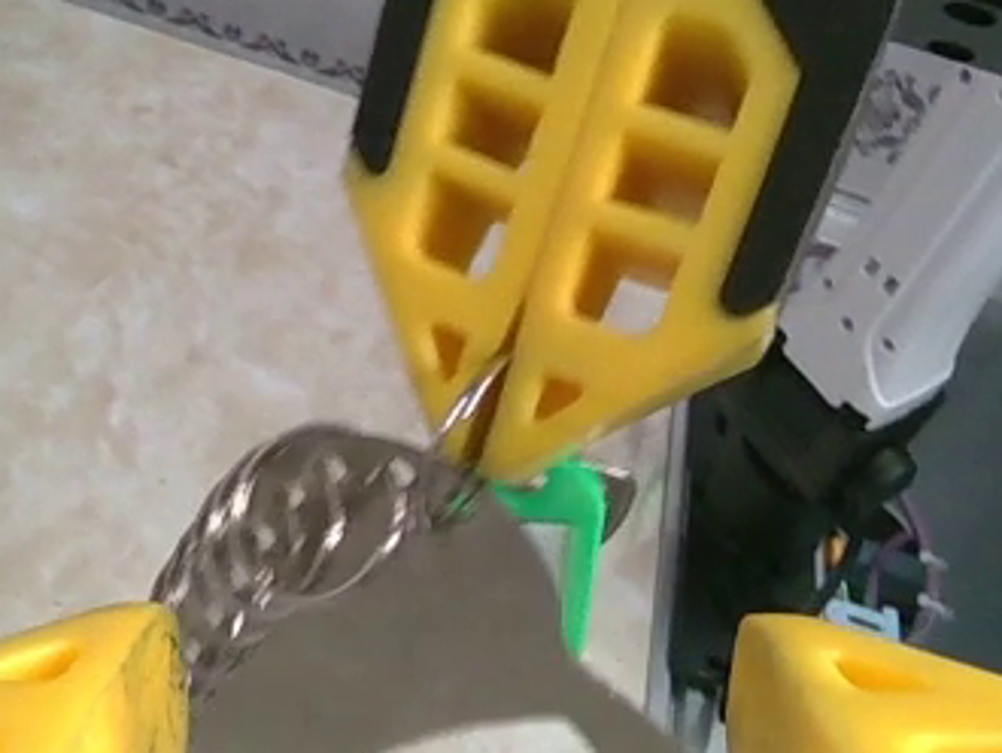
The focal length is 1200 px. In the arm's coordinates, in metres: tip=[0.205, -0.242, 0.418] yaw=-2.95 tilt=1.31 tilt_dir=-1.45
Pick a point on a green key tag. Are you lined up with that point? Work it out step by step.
Green key tag: pixel (569, 499)
Going straight down, the gripper lands: below the image
Offset right in the image ~ 0.023 m
Offset up in the image ~ 0.042 m
Image right, in the arm's axes = (cos(yaw), sin(yaw)) = (cos(-2.95), sin(-2.95)) = (-0.982, -0.190)
Image up, in the arm's axes = (-sin(yaw), cos(yaw)) = (0.190, -0.982)
Move = offset right * image right + offset up * image up = 0.023 * (-0.982, -0.190) + 0.042 * (0.190, -0.982) = (-0.015, -0.046) m
Target = tip + move = (0.205, -0.242) + (-0.015, -0.046) = (0.190, -0.288) m
Length of the move = sqrt((-0.015)**2 + (-0.046)**2) = 0.048 m
Lined up (within 0.02 m)? 0.048 >= 0.02, so no
